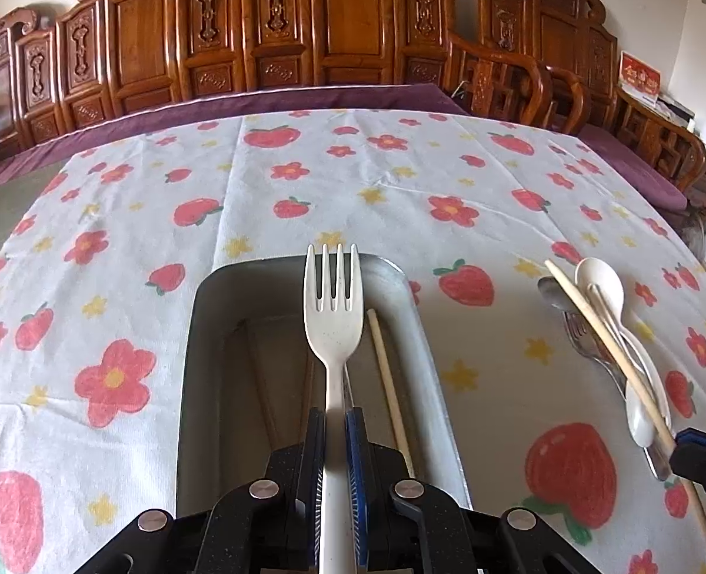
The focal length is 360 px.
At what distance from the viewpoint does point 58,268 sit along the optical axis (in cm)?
28.4

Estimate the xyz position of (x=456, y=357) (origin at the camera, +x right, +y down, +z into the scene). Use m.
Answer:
(0.072, 0.047, 0.239)

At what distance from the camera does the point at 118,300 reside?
0.258 metres

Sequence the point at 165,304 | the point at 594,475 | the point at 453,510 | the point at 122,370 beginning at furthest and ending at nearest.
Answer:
the point at 165,304
the point at 122,370
the point at 594,475
the point at 453,510

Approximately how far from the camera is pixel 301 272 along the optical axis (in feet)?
0.737

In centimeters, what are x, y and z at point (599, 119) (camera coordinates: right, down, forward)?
(107.5, -76.6, 119.3)

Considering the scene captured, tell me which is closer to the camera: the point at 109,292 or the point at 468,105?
the point at 109,292

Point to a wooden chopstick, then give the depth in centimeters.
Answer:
(390, 382), 21.7 centimeters

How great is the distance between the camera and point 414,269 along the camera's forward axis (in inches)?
11.71

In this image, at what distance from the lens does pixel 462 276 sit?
0.296m

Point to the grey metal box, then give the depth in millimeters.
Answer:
(202,352), 186 millimeters

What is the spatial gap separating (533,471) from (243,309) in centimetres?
21.6

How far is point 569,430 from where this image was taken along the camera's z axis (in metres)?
0.202

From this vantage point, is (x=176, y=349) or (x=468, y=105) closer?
(x=176, y=349)

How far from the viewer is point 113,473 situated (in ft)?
0.534

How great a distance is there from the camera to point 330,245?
31.1 cm

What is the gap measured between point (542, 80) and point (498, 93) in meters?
0.208

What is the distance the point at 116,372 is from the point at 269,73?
1.131m

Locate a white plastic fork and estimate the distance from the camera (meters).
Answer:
(334, 329), 0.146 meters

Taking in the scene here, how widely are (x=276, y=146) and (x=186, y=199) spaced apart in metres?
0.153
